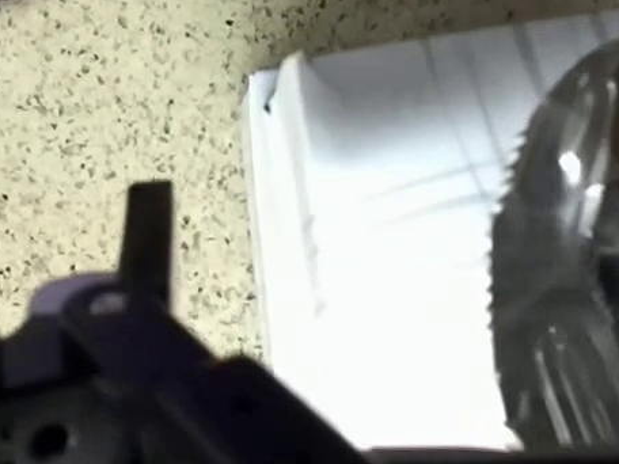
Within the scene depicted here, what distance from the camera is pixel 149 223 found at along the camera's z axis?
147mm

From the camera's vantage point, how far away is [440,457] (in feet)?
0.337

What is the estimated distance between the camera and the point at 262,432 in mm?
93

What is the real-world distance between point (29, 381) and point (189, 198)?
0.986ft

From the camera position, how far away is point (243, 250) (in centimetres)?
41.5

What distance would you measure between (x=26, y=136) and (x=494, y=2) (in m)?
0.204

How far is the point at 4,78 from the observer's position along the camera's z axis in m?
0.403

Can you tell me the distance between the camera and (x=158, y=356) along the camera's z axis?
0.366 feet

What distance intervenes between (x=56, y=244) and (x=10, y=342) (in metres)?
0.296

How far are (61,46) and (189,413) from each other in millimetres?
336

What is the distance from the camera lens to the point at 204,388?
0.099 m

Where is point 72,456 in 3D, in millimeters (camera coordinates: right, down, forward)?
(-28, 26, 118)

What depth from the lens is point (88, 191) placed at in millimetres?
409

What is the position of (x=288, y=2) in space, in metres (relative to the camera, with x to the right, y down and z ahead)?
(-0.009, -0.096, 0.411)

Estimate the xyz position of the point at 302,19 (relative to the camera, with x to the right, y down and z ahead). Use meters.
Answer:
(-0.003, -0.089, 0.412)

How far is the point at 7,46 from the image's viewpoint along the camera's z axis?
40.2 centimetres

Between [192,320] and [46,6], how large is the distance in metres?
0.145
